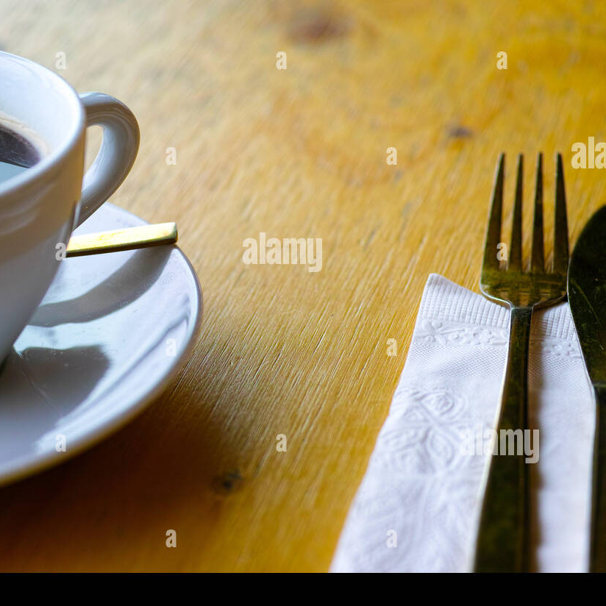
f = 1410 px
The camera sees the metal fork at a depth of 41 centimeters.
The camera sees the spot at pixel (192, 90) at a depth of 63 centimeters.
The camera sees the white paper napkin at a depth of 41 centimeters.
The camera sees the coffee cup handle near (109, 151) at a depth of 44 centimeters.
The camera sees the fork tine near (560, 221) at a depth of 49 centimeters.
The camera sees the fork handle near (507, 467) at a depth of 38 centimeters.
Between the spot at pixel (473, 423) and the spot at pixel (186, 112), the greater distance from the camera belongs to the spot at pixel (186, 112).
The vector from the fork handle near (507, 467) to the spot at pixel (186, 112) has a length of 28 centimeters.
